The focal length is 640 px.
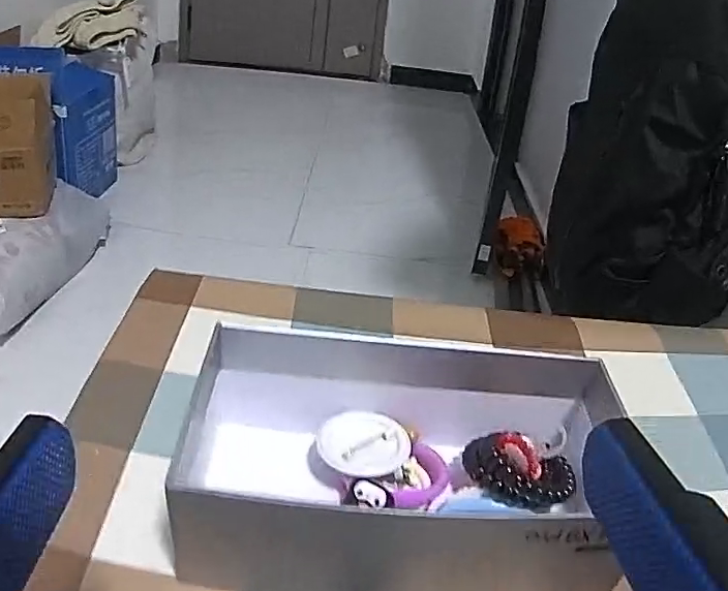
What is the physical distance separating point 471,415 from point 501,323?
12.7 centimetres

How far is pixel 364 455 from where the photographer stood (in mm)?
276

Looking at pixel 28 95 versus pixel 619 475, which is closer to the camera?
pixel 619 475

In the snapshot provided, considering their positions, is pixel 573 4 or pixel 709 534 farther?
pixel 573 4

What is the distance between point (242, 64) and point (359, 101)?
1.988ft

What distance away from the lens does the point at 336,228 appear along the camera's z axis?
1392mm

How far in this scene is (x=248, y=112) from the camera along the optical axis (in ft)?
6.553

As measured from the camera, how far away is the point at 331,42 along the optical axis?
2404mm

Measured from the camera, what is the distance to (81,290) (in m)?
1.073

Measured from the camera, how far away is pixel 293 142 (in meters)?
1.810

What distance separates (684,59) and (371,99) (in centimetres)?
186.2

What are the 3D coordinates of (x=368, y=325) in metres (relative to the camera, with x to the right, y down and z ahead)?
(0.003, 0.019, 0.397)

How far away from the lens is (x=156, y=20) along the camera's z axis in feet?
7.577

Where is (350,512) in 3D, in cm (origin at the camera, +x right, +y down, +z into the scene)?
(-0.4, 7.1, 20.0)

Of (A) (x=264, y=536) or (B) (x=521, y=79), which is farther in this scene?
(B) (x=521, y=79)

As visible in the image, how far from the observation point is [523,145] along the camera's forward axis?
5.041 ft

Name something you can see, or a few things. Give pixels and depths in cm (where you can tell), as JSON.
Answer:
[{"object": "dark beaded bracelet", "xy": [519, 468]}, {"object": "grey open box", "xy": [390, 551], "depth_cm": 21.1}, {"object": "white round case", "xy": [364, 442], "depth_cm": 28.2}, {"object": "charm", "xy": [416, 484], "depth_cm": 28.4}, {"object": "black bag", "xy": [669, 127], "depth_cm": 50.9}]

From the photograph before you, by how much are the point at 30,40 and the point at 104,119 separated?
0.352m
